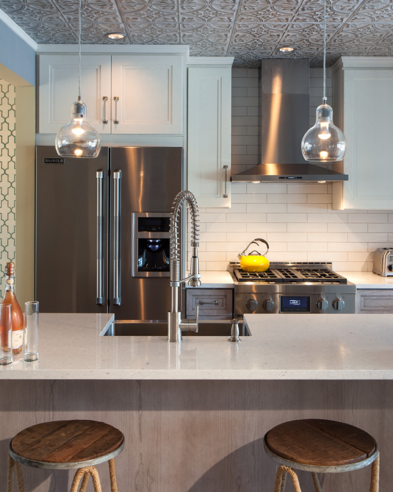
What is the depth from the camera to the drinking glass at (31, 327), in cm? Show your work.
Edges: (31, 301), (31, 361)
True span across the view ≈ 20.6 cm
Span in the image = 361 - 301 = 60 px
Focal length ≈ 490 px
Distance = focal length * true span / span in the image = 490 * 20.6 / 60 = 168.2 cm
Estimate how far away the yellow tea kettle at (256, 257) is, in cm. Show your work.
Edges: (256, 238), (256, 272)
True span across the view ≈ 26.0 cm
Span in the image = 272 - 238 = 34 px
Distance = focal length * true span / span in the image = 490 * 26.0 / 34 = 374.7 cm
